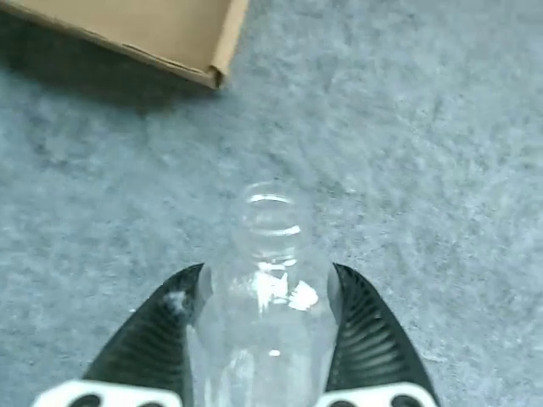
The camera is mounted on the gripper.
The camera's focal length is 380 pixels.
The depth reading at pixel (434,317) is 0.212 m.
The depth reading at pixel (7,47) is 0.166 m.
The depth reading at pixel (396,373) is 0.081 m.
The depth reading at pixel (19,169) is 0.174 m.
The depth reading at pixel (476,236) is 0.207 m.
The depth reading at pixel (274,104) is 0.185 m.
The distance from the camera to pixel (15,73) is 0.168 m.
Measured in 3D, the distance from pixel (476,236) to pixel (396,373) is 0.151 m.
